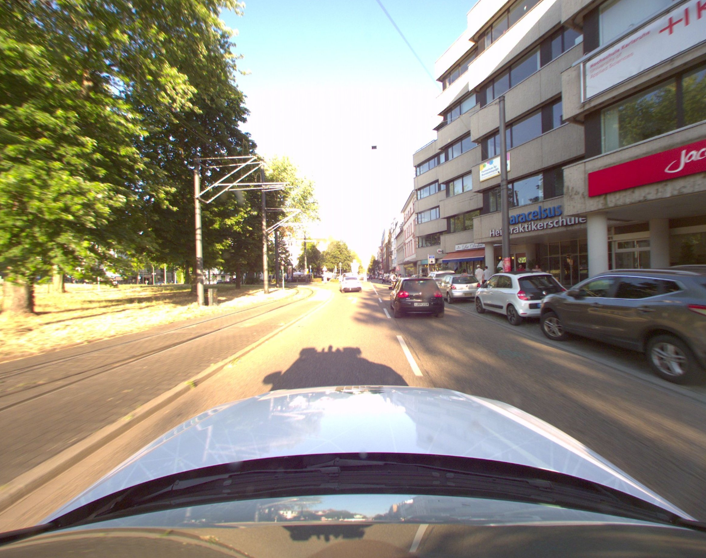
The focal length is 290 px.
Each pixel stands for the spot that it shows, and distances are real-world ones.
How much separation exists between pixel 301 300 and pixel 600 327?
15.1 m

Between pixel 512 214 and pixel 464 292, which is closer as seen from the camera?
pixel 464 292

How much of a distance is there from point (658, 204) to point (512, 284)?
270 inches

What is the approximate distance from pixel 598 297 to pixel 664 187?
733cm

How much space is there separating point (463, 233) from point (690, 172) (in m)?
21.5

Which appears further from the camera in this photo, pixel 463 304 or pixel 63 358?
pixel 463 304

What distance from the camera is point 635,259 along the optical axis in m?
16.2

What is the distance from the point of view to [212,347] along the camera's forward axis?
6.33 m

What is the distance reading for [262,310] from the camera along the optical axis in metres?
13.4

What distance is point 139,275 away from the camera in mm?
11364

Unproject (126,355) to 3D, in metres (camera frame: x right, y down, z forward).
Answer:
(-4.52, 1.50, 5.94)

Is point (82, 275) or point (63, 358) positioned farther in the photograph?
point (82, 275)

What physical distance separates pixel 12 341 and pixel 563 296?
12104mm

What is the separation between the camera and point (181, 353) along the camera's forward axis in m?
5.99

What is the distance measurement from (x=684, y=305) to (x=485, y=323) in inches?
203

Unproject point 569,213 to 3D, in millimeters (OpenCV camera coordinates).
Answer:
(8781, -2610, 11759)

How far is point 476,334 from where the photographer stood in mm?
7492

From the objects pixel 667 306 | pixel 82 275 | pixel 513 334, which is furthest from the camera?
pixel 82 275

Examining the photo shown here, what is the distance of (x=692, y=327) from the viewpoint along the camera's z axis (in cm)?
382

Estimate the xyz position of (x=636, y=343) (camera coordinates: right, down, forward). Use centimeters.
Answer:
(448, 101, 462)

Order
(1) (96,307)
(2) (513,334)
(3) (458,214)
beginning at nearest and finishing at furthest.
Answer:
1. (2) (513,334)
2. (1) (96,307)
3. (3) (458,214)

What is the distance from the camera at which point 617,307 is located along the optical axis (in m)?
4.94

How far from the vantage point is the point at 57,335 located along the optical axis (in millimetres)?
7208
